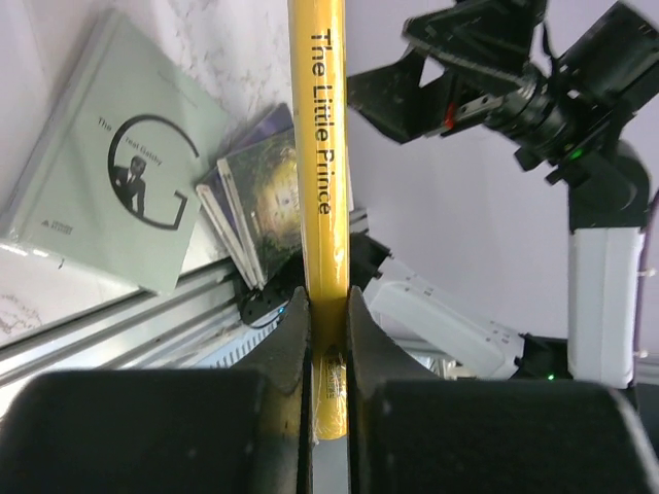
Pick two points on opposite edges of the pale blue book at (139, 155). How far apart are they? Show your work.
Real size ≈ 13.9 cm
Endpoints: (46, 125), (200, 175)
Size in pixels = √((200 - 46)² + (175 - 125)²) = 162 px
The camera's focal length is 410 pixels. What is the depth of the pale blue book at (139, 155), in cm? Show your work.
Depth = focal length × real size / size in pixels = 410 × 13.9 / 162 = 35.2 cm
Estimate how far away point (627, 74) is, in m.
0.296
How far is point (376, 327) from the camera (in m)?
0.106
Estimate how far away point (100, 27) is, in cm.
34.1
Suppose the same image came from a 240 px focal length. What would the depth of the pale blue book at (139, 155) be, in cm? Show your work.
Depth = focal length × real size / size in pixels = 240 × 13.9 / 162 = 20.6 cm
